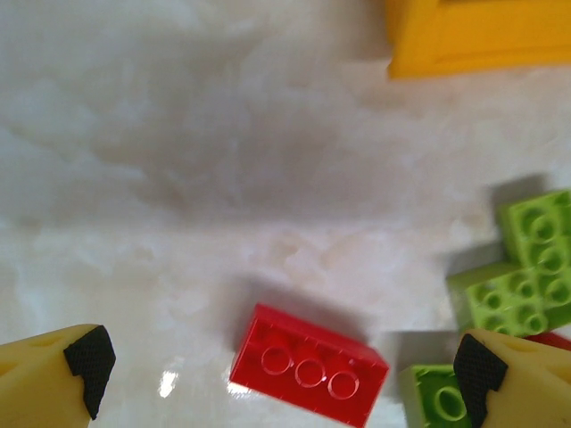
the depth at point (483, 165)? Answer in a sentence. I'd say 17.5 centimetres.
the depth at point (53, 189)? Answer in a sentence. I'd say 16.4 centimetres.
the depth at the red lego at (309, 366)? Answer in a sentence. I'd say 15.4 centimetres.
